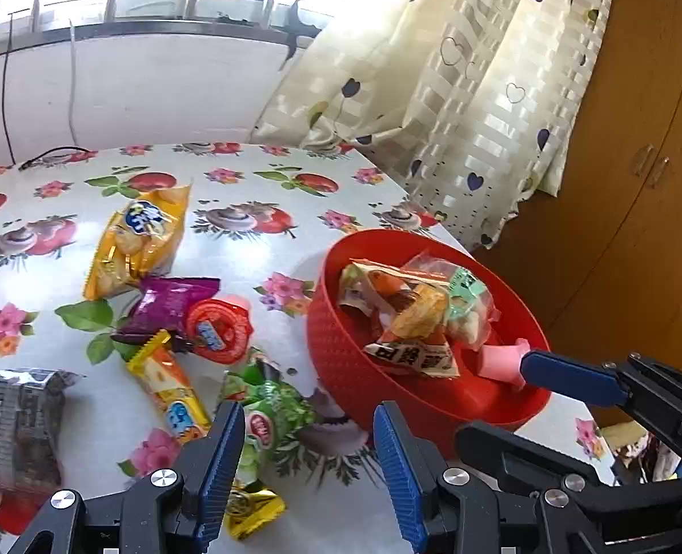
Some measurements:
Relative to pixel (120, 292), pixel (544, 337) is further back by 4.7 cm.
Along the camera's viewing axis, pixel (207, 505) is 6.4 cm out.
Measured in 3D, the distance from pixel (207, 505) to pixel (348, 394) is 15.7 cm.
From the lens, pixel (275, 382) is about 18.1 cm away.
